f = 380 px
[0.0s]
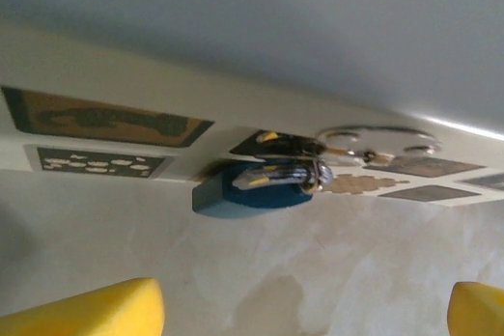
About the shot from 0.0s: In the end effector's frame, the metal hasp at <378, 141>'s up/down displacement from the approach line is 48 millimeters up.
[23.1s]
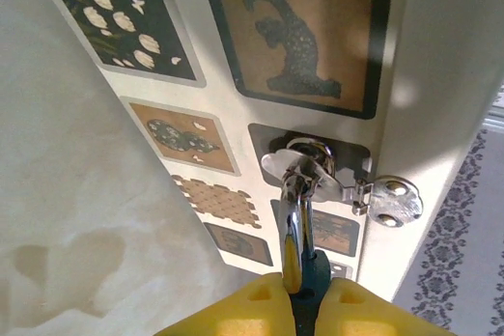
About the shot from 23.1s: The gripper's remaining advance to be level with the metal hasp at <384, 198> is 6 millimeters.
